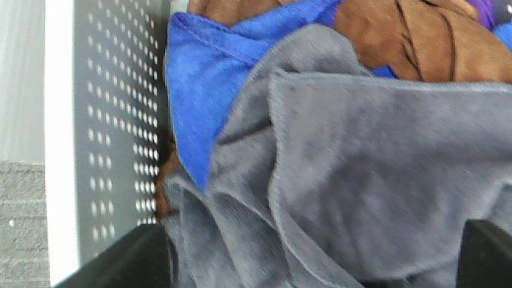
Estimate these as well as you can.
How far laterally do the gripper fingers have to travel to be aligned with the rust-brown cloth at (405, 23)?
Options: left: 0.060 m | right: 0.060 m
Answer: right: 0.060 m
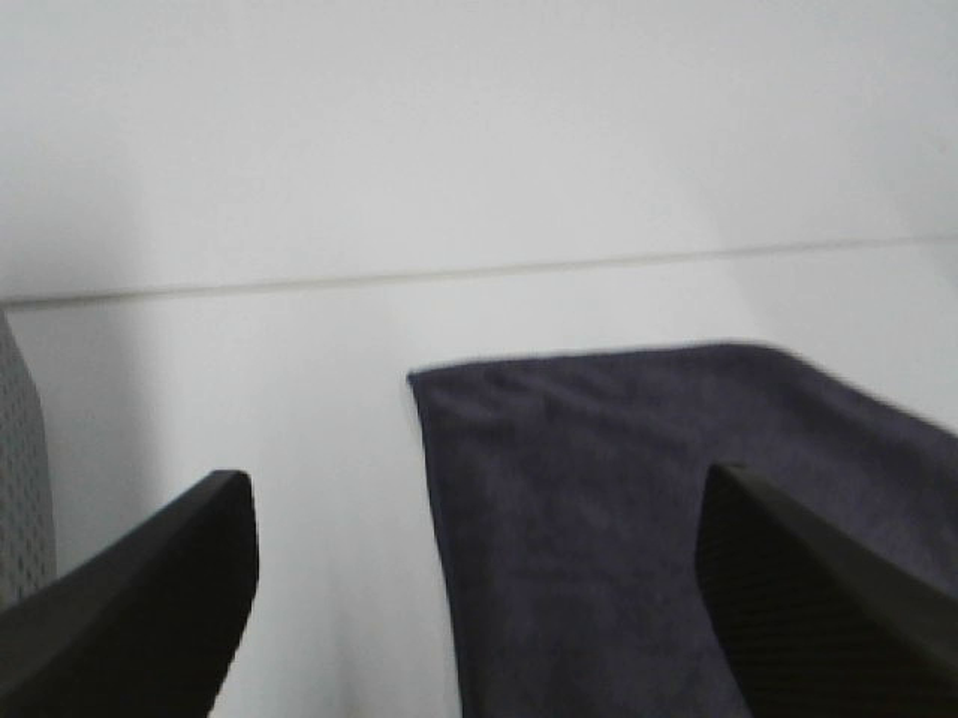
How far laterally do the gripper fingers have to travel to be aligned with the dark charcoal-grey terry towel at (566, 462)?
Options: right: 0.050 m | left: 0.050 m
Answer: right: 0.050 m
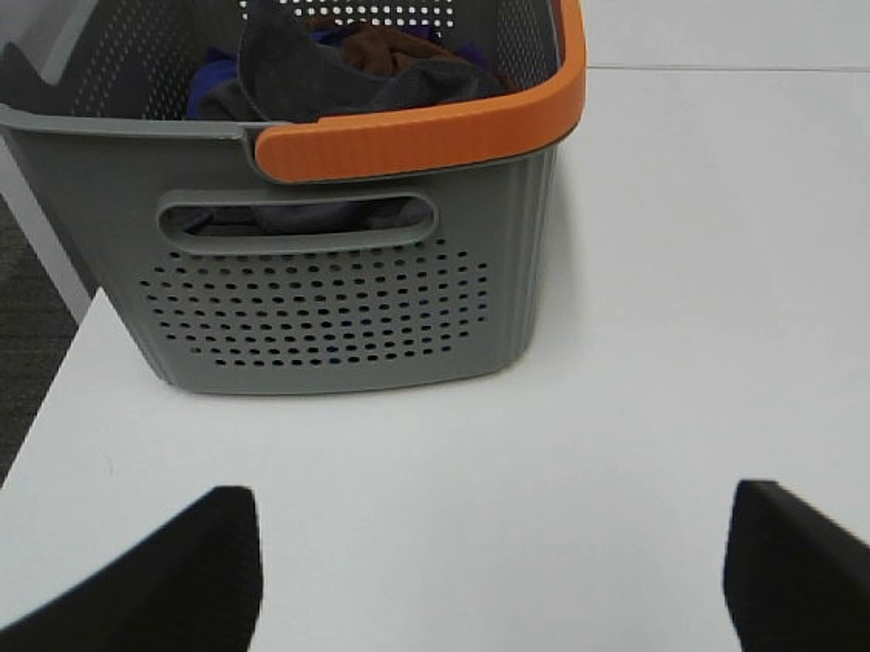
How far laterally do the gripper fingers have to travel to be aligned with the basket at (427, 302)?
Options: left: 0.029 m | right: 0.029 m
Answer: left: 0.029 m
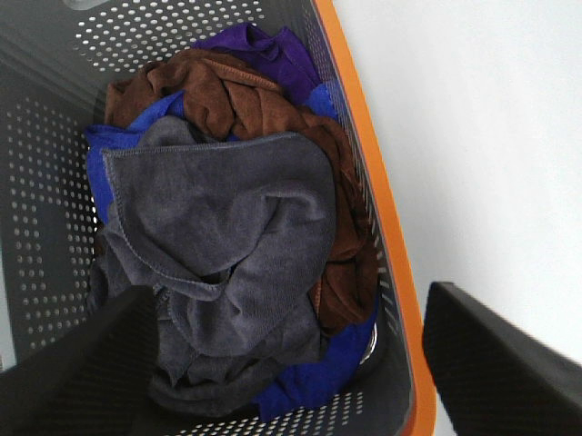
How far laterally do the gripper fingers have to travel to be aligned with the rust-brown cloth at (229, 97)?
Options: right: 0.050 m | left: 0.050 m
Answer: left: 0.050 m
